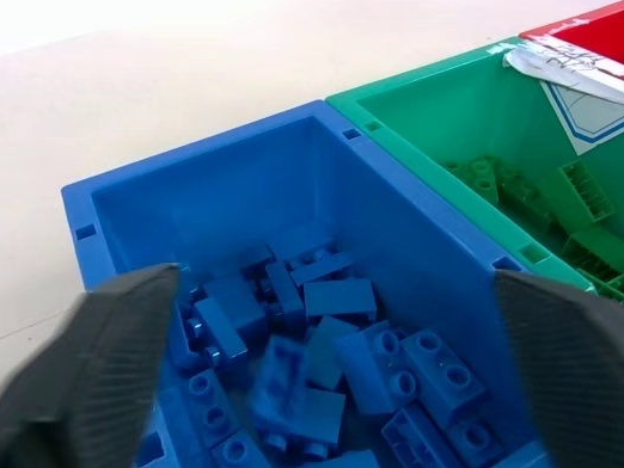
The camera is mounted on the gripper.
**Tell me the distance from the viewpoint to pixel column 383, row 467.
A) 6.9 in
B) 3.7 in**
A)

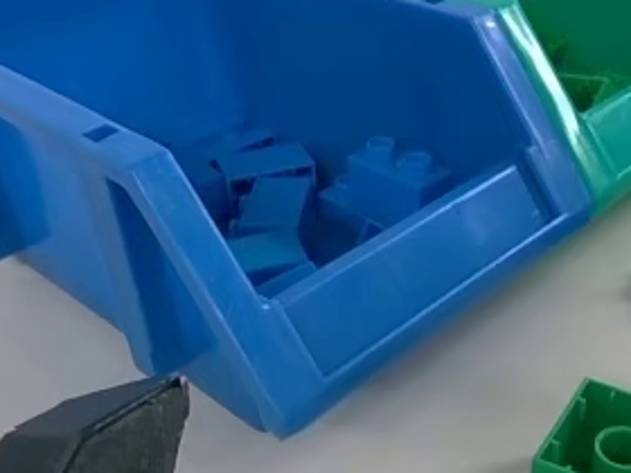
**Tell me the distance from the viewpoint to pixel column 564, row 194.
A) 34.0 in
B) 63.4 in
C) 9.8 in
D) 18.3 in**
C)

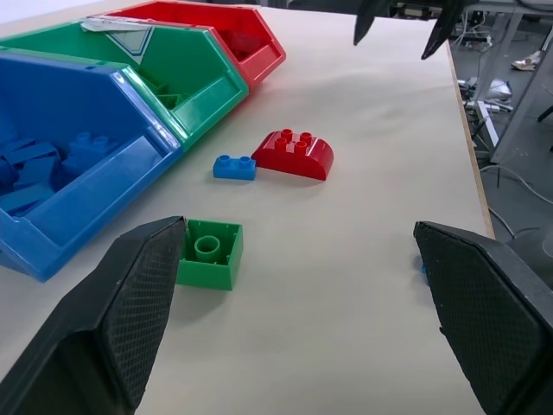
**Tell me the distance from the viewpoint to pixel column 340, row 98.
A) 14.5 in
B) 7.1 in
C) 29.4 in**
A)

